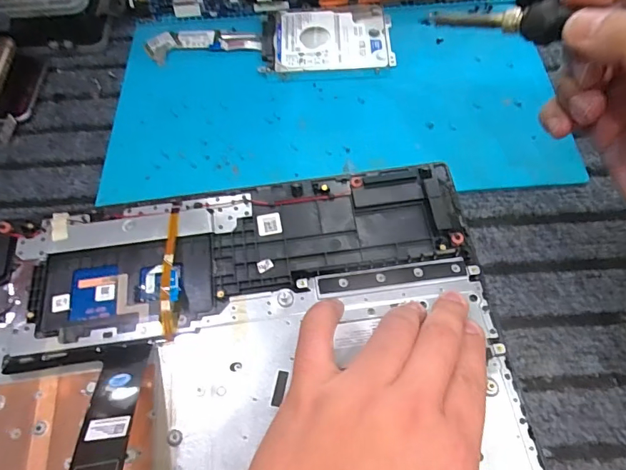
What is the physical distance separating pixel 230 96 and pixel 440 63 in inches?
6.97

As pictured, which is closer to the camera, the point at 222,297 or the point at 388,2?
the point at 222,297

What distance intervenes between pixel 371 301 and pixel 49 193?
25.3 centimetres

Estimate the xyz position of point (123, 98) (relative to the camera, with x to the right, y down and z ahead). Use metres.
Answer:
(-0.160, -0.115, 0.382)

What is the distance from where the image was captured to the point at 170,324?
0.273 metres

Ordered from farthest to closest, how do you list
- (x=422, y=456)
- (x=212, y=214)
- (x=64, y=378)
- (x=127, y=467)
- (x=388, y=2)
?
(x=388, y=2) > (x=212, y=214) > (x=64, y=378) > (x=127, y=467) > (x=422, y=456)

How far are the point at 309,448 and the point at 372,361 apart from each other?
0.047 metres

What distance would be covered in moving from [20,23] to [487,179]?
0.408 m

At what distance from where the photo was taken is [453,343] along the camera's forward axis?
0.225 meters

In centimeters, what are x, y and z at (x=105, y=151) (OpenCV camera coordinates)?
(-16.2, -6.5, 35.5)

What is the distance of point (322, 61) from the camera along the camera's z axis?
14.92 inches

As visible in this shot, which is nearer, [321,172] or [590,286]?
[590,286]

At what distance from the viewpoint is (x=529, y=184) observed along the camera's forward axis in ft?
1.054

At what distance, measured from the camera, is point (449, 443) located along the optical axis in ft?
0.601

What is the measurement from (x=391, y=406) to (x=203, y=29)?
369mm

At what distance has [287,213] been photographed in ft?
1.033

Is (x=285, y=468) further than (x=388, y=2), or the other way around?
(x=388, y=2)

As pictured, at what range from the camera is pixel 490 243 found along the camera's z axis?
300 mm

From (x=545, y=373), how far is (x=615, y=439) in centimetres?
4.4

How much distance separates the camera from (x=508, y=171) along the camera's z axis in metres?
0.326

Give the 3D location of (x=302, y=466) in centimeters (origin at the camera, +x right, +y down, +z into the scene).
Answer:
(-0.4, 9.0, 17.7)

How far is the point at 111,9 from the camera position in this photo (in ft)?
1.352

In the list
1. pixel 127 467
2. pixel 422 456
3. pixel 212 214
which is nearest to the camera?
pixel 422 456
